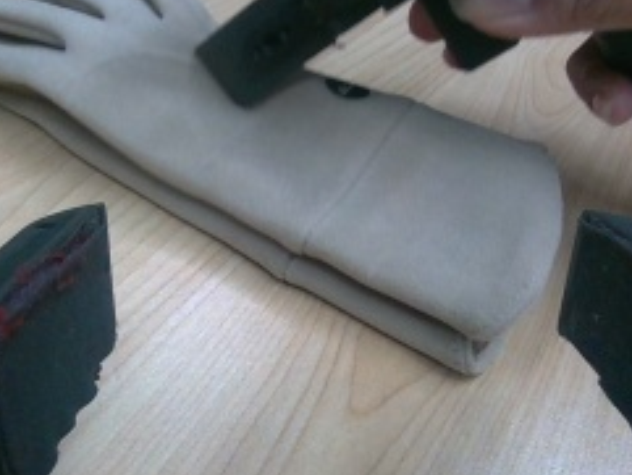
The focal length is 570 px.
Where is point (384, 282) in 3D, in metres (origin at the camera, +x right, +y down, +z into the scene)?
(0.017, 0.011, 0.149)

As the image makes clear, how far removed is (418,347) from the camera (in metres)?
0.151

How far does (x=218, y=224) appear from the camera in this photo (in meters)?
0.172

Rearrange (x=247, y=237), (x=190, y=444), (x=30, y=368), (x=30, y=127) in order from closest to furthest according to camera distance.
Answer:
(x=30, y=368), (x=190, y=444), (x=247, y=237), (x=30, y=127)

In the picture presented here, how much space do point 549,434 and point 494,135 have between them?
0.286 ft

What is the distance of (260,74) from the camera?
0.541 feet

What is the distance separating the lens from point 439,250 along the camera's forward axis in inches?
5.97

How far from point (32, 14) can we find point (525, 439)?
19.9cm

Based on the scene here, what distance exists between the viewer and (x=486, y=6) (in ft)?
0.448

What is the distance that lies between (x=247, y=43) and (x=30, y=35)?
89mm

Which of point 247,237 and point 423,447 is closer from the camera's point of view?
point 423,447

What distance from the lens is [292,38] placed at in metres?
0.155

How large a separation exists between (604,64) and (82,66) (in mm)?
164

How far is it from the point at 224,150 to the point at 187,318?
0.051 m

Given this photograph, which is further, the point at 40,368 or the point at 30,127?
the point at 30,127

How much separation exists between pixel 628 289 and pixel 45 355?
0.081 meters

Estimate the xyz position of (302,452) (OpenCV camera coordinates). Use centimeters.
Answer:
(-0.3, 4.8, 12.9)

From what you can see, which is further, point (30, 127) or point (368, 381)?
point (30, 127)

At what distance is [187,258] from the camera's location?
0.548ft

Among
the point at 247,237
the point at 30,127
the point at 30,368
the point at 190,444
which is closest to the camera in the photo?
the point at 30,368

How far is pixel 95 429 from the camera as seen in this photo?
12.6 centimetres

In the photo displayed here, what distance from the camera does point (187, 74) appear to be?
17.8cm

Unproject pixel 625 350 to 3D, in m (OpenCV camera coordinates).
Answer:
(0.045, 0.016, 0.085)
